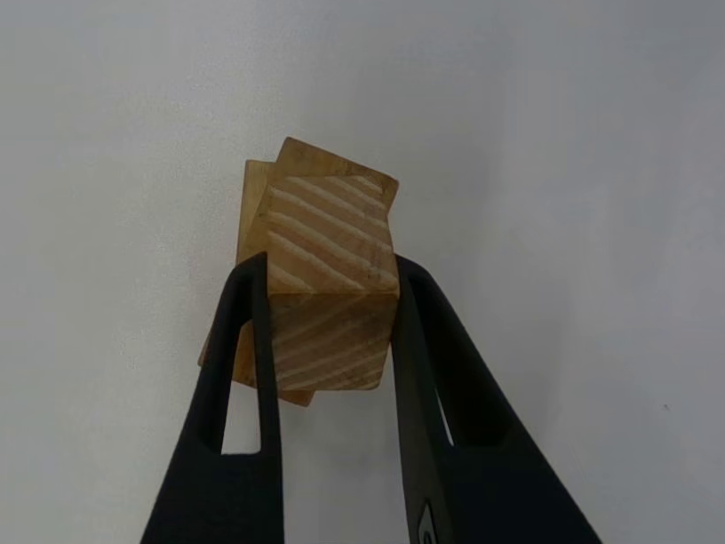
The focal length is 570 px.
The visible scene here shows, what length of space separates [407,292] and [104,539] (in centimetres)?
13.4

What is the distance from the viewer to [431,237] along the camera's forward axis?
181mm

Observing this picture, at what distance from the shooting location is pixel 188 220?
169 mm

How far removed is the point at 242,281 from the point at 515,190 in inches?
3.97

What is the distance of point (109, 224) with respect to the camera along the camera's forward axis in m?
0.165

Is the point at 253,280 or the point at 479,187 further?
the point at 479,187

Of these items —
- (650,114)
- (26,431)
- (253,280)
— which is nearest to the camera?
(253,280)

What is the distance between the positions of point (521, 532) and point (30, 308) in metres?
0.153

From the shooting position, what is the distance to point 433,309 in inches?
4.57

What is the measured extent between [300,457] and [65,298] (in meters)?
0.088

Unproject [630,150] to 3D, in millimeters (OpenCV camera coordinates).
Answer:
(82, -37, 190)

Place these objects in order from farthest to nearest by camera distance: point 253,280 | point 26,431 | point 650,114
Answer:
point 650,114 > point 26,431 > point 253,280

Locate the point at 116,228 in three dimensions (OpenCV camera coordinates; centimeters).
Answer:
(-7.4, -1.3, 16.6)

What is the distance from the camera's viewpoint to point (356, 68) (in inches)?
6.87

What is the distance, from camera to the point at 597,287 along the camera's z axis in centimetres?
19.1

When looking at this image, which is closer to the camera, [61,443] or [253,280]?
[253,280]

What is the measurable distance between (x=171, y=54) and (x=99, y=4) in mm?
25

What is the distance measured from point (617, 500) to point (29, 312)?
199 mm

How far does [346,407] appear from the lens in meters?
0.180

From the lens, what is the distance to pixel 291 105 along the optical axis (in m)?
0.172

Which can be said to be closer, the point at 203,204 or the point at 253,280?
the point at 253,280

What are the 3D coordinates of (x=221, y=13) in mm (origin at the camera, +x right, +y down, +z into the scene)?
(-42, -76, 167)

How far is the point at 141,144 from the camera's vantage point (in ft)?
0.544
